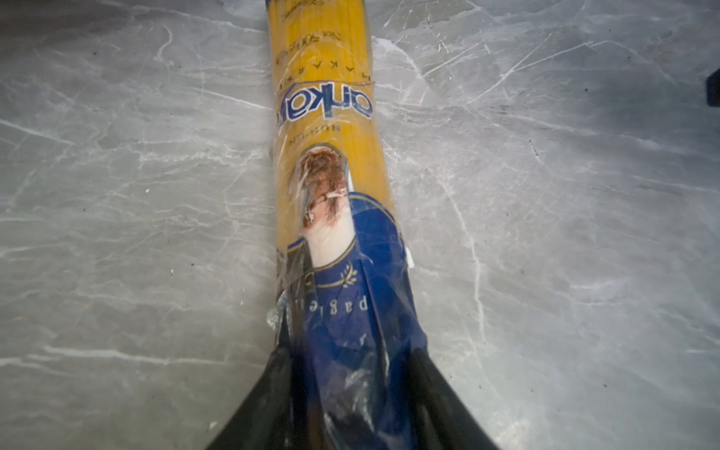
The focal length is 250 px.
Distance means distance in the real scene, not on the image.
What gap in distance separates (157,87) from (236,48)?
0.064 m

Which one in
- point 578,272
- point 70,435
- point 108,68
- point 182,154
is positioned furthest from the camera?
point 108,68

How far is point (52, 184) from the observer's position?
149 mm

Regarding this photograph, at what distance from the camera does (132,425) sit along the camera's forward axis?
107 millimetres

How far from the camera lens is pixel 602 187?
6.20 inches

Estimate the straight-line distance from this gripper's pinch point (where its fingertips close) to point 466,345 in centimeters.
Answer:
6.3

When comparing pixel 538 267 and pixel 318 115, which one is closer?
pixel 318 115

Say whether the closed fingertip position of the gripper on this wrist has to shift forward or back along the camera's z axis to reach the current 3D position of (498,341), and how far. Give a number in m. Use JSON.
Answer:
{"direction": "forward", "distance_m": 0.029}

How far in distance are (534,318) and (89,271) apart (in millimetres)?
229

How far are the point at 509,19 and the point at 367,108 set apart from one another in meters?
0.202

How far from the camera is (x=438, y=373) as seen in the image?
0.258ft

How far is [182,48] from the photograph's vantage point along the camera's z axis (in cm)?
19.8

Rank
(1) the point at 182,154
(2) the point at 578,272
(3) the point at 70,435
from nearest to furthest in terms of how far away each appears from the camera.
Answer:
(3) the point at 70,435
(2) the point at 578,272
(1) the point at 182,154

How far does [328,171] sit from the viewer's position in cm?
9.9

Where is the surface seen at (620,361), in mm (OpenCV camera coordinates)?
(129, 63, 120)

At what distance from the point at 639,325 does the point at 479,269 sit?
0.081 metres

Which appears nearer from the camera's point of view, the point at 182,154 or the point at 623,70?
the point at 182,154

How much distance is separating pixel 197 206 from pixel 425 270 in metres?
0.133

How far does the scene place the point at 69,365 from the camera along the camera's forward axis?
4.50 inches

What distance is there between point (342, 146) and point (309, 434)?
9.3 centimetres

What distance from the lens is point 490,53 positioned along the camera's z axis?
204 millimetres

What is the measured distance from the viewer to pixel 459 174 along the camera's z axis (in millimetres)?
159

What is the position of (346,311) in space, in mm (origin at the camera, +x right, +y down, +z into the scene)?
(-1, 26, 78)

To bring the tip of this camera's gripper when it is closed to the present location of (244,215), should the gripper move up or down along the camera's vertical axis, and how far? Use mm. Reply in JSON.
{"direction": "up", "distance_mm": 54}

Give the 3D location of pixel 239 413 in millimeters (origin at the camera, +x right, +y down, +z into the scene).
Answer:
(-29, 47, 65)

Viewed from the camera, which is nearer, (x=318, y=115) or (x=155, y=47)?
(x=318, y=115)

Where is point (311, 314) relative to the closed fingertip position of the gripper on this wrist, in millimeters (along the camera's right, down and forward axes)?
(-12, -23, -14)
